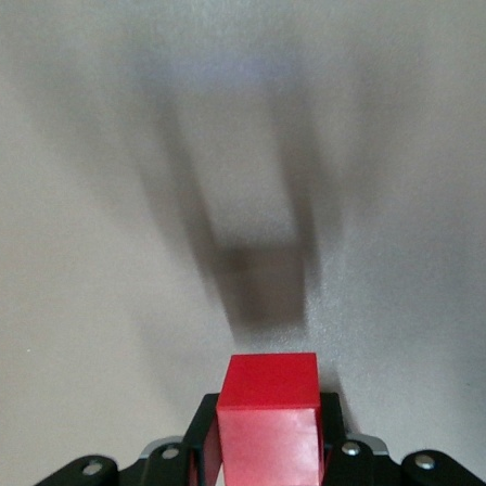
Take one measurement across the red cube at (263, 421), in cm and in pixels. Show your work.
True span: about 3.4 cm
Opposite edges: (218, 423), (320, 419)
Span in the image = sqrt((320 - 218)^2 + (423 - 419)^2) = 102 px
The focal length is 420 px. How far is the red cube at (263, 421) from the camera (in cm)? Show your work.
Depth = focal length * true span / span in the image = 420 * 3.4 / 102 = 14.0 cm
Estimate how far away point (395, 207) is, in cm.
17.4
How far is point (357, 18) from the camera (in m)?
0.142
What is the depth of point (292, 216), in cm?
17.2
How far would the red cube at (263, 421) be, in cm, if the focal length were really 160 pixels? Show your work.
Depth = focal length * true span / span in the image = 160 * 3.4 / 102 = 5.3 cm
